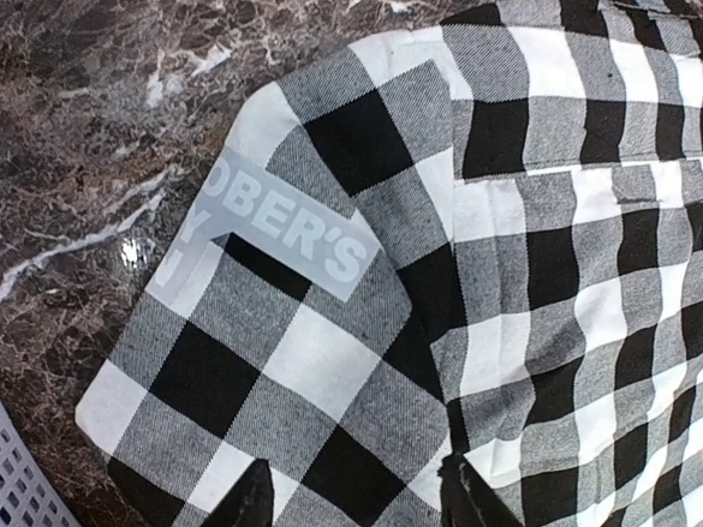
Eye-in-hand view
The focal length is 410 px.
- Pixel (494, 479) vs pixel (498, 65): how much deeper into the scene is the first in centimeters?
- about 3.5 cm
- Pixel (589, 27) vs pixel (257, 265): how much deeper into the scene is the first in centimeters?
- about 2.7 cm
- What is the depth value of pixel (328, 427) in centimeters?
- about 15.7 cm
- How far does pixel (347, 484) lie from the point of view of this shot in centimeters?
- about 15.9 cm
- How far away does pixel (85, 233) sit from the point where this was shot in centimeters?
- about 15.6 cm
